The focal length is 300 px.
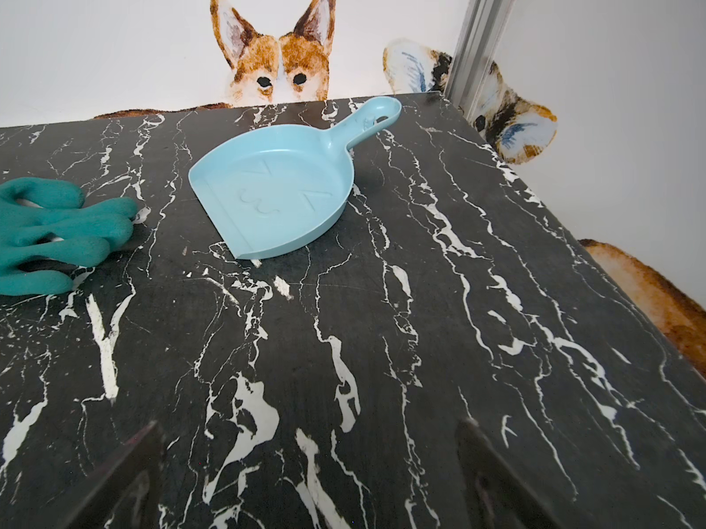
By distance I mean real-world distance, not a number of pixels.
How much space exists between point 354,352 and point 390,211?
128 millimetres

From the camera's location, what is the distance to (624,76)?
0.919ft

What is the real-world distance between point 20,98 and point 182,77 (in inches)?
8.02

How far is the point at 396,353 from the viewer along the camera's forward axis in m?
0.19

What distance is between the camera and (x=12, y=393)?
14.6cm

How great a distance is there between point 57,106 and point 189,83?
6.79 inches

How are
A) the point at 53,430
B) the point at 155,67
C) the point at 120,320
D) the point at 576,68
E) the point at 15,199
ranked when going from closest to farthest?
the point at 53,430 → the point at 120,320 → the point at 15,199 → the point at 576,68 → the point at 155,67

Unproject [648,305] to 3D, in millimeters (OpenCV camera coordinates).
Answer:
(238, 32, 277)

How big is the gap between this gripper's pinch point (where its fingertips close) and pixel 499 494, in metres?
0.05

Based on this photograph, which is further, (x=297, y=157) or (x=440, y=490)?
(x=297, y=157)

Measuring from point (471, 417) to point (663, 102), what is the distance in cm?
26.9

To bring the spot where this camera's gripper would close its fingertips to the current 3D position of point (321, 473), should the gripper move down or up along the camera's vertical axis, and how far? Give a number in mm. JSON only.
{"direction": "down", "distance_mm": 46}

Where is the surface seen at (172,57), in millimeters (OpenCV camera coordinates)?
(-221, -236, 337)

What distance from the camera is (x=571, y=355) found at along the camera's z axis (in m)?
0.20

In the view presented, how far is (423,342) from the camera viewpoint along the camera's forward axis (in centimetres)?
19.7

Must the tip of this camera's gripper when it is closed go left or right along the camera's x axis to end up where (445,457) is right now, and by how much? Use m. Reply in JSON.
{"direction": "right", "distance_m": 0.058}

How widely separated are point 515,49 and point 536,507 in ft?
1.44

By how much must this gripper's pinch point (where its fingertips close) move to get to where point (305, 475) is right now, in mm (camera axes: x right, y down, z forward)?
(-12, 47, 51)

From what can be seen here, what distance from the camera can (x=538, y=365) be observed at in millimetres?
195

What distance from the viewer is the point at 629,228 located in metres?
0.29

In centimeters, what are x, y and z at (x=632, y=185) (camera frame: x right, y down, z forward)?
(23.0, -6.1, 28.3)

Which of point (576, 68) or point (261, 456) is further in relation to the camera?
point (576, 68)

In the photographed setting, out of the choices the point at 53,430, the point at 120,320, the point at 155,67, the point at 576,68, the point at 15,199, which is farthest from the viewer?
the point at 155,67

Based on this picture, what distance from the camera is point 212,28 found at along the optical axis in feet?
1.09

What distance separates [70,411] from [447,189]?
318 millimetres

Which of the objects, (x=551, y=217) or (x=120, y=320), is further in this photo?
(x=551, y=217)

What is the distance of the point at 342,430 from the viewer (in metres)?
0.16
